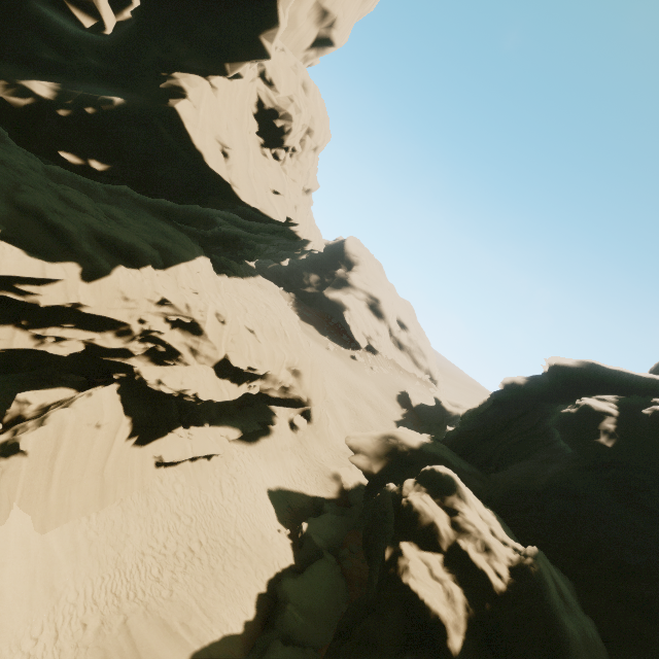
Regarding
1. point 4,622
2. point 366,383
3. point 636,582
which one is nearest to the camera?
point 4,622

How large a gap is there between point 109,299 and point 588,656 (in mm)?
19663

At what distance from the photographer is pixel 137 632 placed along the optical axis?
10.7 m

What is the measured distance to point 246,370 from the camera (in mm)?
18547

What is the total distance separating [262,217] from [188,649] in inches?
706

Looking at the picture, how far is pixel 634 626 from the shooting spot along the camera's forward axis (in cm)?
1095

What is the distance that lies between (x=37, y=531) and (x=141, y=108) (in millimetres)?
15511

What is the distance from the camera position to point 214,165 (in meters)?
13.1

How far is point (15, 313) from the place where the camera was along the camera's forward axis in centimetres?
1088

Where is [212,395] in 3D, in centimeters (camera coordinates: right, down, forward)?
(-576, 328, 1625)

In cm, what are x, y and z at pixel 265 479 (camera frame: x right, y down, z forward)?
(-417, 971, 2136)

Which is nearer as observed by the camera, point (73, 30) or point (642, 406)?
point (73, 30)

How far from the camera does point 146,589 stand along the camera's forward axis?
12.1 m

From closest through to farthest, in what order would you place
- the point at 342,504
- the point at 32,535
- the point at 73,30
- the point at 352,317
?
the point at 32,535
the point at 73,30
the point at 342,504
the point at 352,317

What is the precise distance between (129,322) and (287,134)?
13.7m

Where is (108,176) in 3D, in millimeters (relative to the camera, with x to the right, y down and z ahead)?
(-8070, -5587, 12039)

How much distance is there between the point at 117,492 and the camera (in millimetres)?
13766

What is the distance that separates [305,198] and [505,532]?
2178 centimetres

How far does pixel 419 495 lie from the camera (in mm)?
13328

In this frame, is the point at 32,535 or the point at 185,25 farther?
the point at 185,25

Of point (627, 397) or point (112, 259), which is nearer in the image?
point (112, 259)

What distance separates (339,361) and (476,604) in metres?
45.5

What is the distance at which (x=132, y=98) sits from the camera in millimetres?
12773
